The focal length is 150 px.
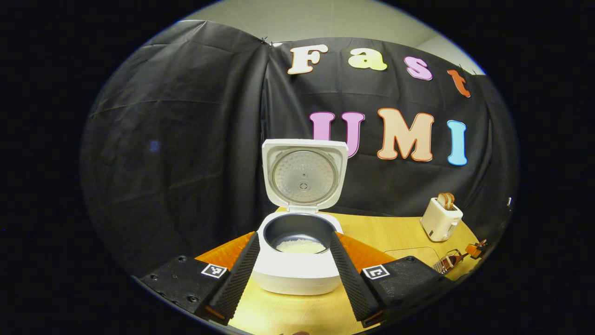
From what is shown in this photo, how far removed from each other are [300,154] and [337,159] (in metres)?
0.098

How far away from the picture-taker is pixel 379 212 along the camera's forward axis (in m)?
0.689

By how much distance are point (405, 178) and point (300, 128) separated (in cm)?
64.2

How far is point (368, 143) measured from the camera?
660mm

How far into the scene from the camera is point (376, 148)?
25.48 inches

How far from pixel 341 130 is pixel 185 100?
74.3cm

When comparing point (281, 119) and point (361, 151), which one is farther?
point (281, 119)

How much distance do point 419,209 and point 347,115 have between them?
2.305ft

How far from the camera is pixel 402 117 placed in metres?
0.552

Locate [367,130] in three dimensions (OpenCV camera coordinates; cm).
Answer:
(34.8, -22.0, 64.9)

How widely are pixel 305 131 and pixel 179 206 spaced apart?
0.746 metres

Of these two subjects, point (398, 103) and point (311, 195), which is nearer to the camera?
point (311, 195)

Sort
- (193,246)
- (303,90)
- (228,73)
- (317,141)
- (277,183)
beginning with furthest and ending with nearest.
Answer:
(303,90) → (228,73) → (193,246) → (277,183) → (317,141)

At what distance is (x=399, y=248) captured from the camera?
15.00 inches

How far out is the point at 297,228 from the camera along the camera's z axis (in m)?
0.429

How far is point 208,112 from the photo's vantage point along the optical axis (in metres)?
0.511

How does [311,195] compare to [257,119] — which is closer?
[311,195]

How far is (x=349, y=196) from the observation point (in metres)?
0.746

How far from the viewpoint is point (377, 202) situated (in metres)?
0.687

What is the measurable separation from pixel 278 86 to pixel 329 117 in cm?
38.3

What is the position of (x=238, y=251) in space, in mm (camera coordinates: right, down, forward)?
(-47, 74, 97)

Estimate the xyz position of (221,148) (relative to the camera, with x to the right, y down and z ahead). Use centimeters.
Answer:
(-34.1, -11.5, 61.1)

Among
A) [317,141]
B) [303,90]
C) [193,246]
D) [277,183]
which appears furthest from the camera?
[303,90]
